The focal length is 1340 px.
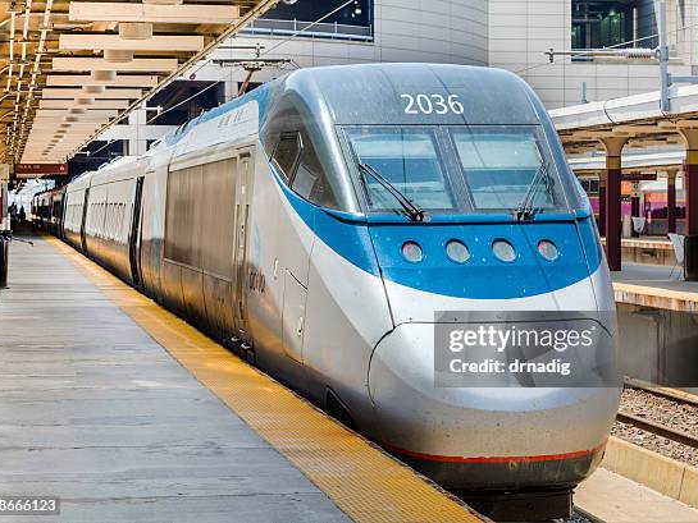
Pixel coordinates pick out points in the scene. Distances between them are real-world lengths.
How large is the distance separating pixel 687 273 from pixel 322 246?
2211cm

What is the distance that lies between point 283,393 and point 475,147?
2327 millimetres

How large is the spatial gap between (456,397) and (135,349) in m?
6.49

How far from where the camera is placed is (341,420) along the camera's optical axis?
907 cm

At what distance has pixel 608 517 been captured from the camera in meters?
12.7

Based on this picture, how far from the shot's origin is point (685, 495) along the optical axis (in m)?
13.6

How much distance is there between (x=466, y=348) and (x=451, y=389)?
278mm

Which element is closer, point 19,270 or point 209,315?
point 209,315

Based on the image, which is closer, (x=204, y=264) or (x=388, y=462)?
(x=388, y=462)

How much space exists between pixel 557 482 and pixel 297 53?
65.5m

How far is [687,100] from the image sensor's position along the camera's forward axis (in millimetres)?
24215

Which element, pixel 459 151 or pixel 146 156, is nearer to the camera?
pixel 459 151

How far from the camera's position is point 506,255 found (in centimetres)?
871

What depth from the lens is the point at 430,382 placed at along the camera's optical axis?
7.99 meters

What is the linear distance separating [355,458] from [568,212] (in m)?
2.51

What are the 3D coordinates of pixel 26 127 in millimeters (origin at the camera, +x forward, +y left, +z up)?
(31632, 7603, 3168)

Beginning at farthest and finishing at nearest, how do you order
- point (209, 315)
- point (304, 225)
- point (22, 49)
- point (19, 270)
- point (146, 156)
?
point (19, 270) → point (146, 156) → point (22, 49) → point (209, 315) → point (304, 225)

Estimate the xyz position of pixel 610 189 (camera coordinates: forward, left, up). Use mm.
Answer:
(34366, -6719, 1845)

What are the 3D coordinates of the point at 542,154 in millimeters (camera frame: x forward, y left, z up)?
(9673, -1399, 778)

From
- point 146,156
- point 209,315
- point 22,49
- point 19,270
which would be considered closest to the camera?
point 209,315

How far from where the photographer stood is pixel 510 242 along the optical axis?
882 centimetres

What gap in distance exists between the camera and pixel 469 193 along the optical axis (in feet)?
30.5

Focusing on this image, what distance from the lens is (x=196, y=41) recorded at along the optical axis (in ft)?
50.7
